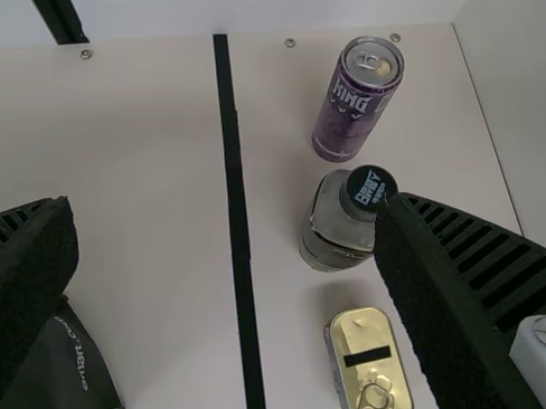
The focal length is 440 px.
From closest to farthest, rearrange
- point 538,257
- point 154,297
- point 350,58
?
point 538,257
point 350,58
point 154,297

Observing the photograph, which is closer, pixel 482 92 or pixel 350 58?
pixel 350 58

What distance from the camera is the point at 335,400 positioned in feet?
1.39

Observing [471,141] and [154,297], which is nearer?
[154,297]

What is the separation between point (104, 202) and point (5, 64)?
0.23m

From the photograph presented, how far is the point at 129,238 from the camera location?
45.6cm

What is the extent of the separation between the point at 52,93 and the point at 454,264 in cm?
53.4

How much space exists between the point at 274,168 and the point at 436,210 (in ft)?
1.30

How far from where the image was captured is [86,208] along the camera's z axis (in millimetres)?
463

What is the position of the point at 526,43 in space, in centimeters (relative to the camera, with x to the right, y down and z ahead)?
(26.6, -17.0, 45.8)

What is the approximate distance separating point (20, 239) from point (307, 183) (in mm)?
416

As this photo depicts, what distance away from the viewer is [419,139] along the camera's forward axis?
52.2cm

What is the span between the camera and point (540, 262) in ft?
0.26

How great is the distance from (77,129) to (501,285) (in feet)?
1.65

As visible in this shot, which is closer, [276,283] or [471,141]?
[276,283]

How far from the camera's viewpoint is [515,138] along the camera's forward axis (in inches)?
19.33

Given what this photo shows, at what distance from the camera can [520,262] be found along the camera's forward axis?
80mm

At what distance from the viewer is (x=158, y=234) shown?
46.0 centimetres

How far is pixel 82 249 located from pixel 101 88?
0.20m

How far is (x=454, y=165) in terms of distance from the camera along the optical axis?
515mm

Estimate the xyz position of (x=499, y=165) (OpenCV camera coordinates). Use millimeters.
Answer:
(265, -46, 519)

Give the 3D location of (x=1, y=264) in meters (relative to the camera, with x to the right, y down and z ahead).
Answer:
(-0.050, 0.011, 0.080)

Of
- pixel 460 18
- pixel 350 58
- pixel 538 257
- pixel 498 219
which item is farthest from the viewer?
pixel 460 18
